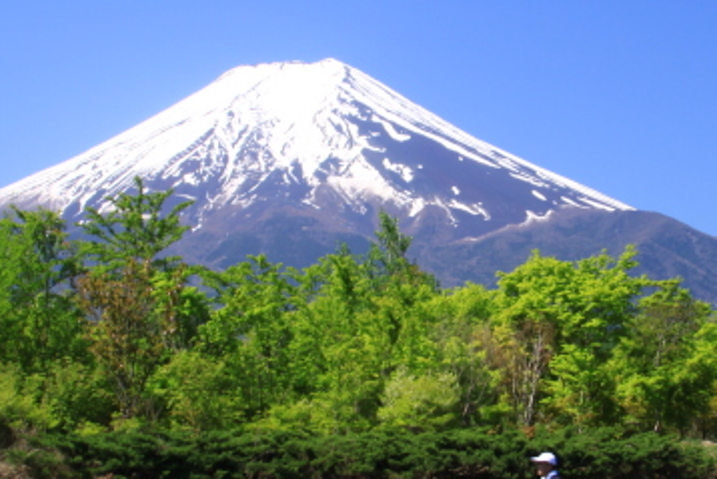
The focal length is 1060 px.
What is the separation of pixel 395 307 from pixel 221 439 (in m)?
15.7

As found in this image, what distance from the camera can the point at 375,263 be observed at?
6874 cm

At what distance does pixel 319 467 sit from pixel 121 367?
12034mm

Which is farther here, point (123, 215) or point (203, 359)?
point (123, 215)

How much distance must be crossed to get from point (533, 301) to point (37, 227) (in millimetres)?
17287

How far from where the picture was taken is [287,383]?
33398 mm

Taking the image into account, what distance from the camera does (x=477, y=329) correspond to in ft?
111

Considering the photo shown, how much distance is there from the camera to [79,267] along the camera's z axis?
1459 inches

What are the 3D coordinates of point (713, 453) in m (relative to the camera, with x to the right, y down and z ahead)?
(7.54, 4.55, 21.97)

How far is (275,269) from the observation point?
39843mm

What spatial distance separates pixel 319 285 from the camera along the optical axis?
4580cm

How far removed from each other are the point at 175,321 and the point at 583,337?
1338 cm

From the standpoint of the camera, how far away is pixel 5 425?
2325 centimetres

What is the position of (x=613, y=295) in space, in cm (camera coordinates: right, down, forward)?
(846, 187, 3469)

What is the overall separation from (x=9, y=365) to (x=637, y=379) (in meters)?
19.2

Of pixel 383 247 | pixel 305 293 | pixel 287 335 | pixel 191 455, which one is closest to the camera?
pixel 191 455

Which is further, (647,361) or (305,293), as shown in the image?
(305,293)

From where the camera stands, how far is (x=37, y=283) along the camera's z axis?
35.9 meters

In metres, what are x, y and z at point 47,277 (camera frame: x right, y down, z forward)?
(-10.45, 1.32, 36.49)

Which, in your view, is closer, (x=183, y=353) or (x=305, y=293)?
(x=183, y=353)

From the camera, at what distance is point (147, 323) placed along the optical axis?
32.7m

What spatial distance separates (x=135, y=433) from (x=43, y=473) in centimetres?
184

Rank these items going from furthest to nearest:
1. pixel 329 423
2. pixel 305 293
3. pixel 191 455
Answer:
pixel 305 293 > pixel 329 423 > pixel 191 455
